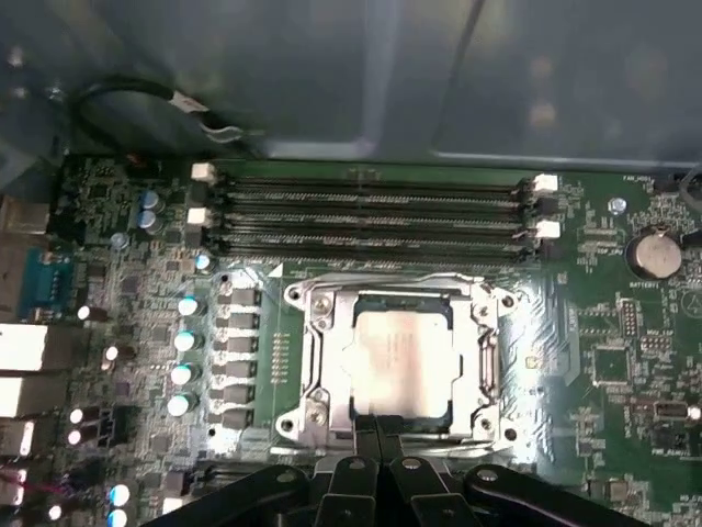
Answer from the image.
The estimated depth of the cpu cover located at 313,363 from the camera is 18.4 cm.
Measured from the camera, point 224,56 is 14.0 cm away.
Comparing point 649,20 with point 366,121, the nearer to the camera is point 649,20.
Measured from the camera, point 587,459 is 18.1 cm away.
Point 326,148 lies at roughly 20.0 cm from the camera.
